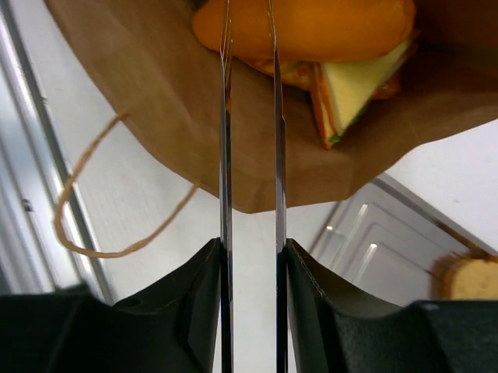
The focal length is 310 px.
### Would the gripper fingertips be able to reach the tan loop handle @ x=141, y=244 by moving at most 20cm in a straight line? Answer yes or no.
no

### is the robot's hand on the left or right of the bag @ x=137, y=48 in this shot?
right

### Is the bag @ x=137, y=48 at a larger or smaller distance from the camera than the tan loop handle @ x=141, y=244? Say farther or closer.
closer

### Considering only the image's vertical axis, to reach the tan loop handle @ x=141, y=244, which way does the bag @ x=137, y=48 need to move?
down

